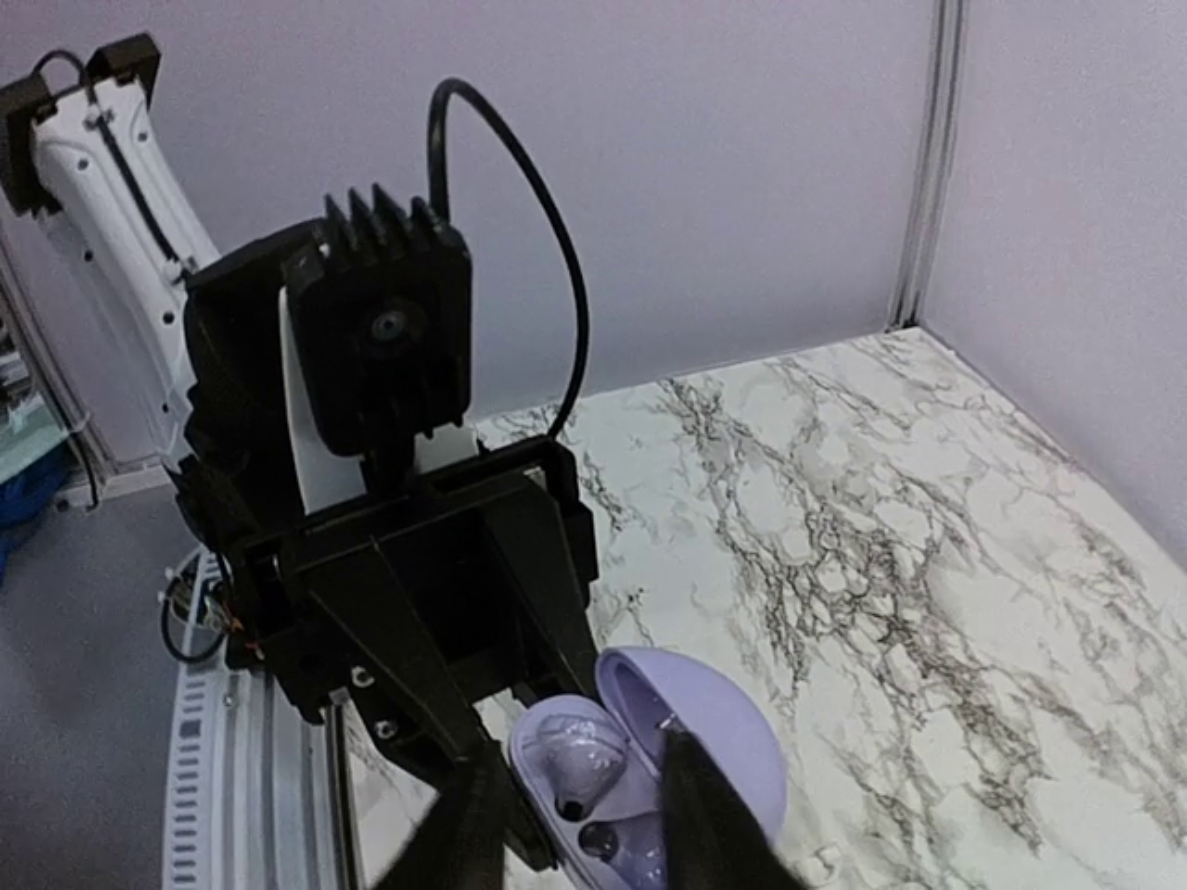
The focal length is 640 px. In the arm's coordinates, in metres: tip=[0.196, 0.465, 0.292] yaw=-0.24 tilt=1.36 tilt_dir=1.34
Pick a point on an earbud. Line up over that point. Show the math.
Earbud: at (579, 759)
Spot straight below the gripper: (585, 775)
Gap right in the picture ≈ -0.002 m
Gap up in the picture ≈ 0.003 m
Picture right, in the arm's axes = (cos(yaw), sin(yaw)) = (cos(-0.24), sin(-0.24)) = (0.971, -0.238)
Picture up, in the arm's axes = (-sin(yaw), cos(yaw)) = (0.238, 0.971)
Move = gap right * picture right + gap up * picture up = -0.002 * (0.971, -0.238) + 0.003 * (0.238, 0.971) = (-0.001, 0.003) m
New position = tip + move = (0.196, 0.465) + (-0.001, 0.003) = (0.195, 0.468) m
Length of the move = sqrt((-0.001)^2 + 0.003^2) = 0.003 m
Lined up already (within 0.02 m)? 0.003 < 0.02, so yes
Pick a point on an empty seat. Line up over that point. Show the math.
Empty seat: at (598, 839)
Spot straight below the gripper: (585, 775)
Gap right in the picture ≈ 0.001 m
Gap up in the picture ≈ -0.009 m
Picture right, in the arm's axes = (cos(yaw), sin(yaw)) = (cos(-0.24), sin(-0.24)) = (0.971, -0.238)
Picture up, in the arm's axes = (-sin(yaw), cos(yaw)) = (0.238, 0.971)
Move = gap right * picture right + gap up * picture up = 0.001 * (0.971, -0.238) + (-0.009) * (0.238, 0.971) = (-0.001, -0.009) m
New position = tip + move = (0.196, 0.465) + (-0.001, -0.009) = (0.195, 0.456) m
Length of the move = sqrt((-0.001)^2 + (-0.009)^2) = 0.009 m
Lined up already (within 0.02 m)? 0.009 < 0.02, so yes
